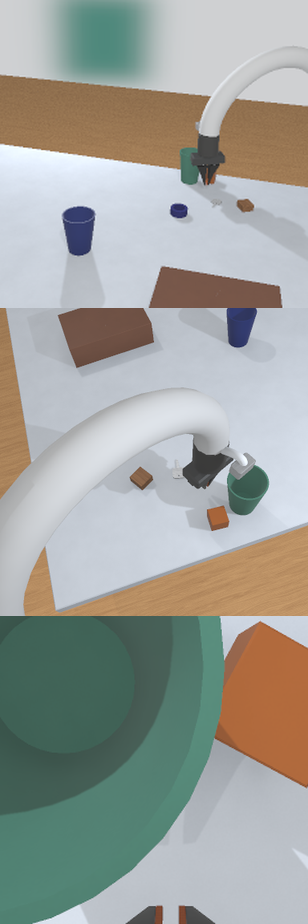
From this vantage point, how far off is the cup seen at x=2, y=685? Round it. Tell me briefly.
Answer:
Roughly 0.17 m from the viewpoint.
i need the depth for the cube seen at x=282, y=702
Round it. Tell me briefly.
Answer:
About 0.14 m from the camera.
From the camera, how far is the surface at x=74, y=641? Round it. Tell me briefly.
Answer:
About 0.16 m from the camera.
please estimate depth for the surface at x=232, y=805
Round it. Tell me briefly.
Answer:
Around 0.18 m.
